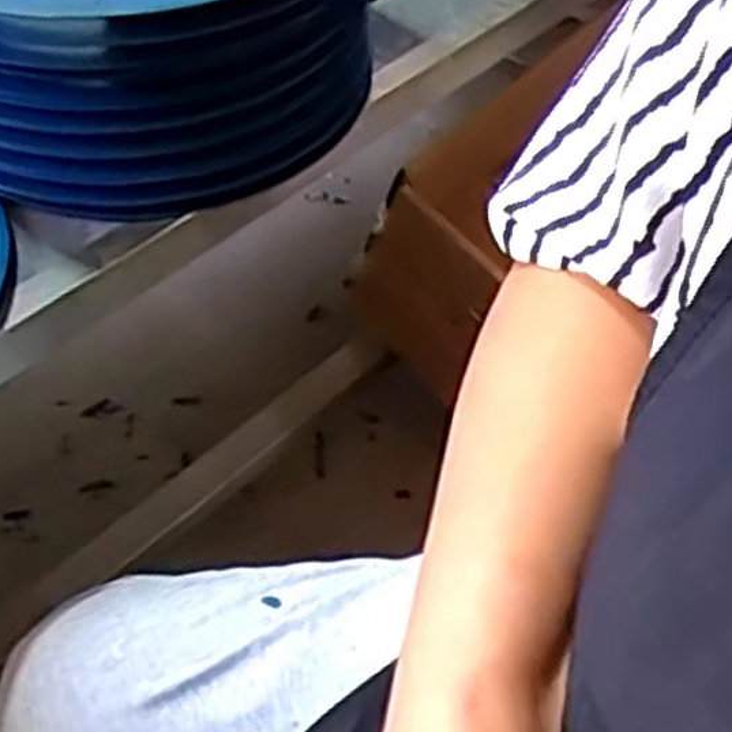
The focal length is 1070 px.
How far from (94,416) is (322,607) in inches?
23.34

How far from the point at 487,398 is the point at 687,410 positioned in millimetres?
100

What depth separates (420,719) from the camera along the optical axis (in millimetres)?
269

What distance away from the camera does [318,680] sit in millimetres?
528

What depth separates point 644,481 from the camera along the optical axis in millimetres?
266

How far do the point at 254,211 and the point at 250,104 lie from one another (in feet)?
0.271

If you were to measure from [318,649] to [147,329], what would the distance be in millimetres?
614

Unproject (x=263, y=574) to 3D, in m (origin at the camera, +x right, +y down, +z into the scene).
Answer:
(-0.056, 0.113, 0.591)

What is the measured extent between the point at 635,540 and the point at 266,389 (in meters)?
0.899

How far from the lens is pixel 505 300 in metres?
0.372

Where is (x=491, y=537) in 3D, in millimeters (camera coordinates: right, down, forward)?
(35, 48, 304)

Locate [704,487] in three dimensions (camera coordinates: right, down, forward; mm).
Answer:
(75, 27, 243)

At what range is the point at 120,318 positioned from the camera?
1.056m

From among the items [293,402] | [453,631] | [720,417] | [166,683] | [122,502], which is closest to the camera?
[720,417]

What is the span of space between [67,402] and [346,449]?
28.9cm

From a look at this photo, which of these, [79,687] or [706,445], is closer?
[706,445]

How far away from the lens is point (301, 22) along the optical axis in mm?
600

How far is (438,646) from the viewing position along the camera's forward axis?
28.4 cm

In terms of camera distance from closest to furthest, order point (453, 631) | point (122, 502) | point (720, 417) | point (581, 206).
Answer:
point (720, 417)
point (453, 631)
point (581, 206)
point (122, 502)

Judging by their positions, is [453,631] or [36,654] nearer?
[453,631]

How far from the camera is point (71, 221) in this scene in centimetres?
64.6

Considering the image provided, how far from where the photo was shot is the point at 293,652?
538 mm

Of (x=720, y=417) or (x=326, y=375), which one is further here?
(x=326, y=375)
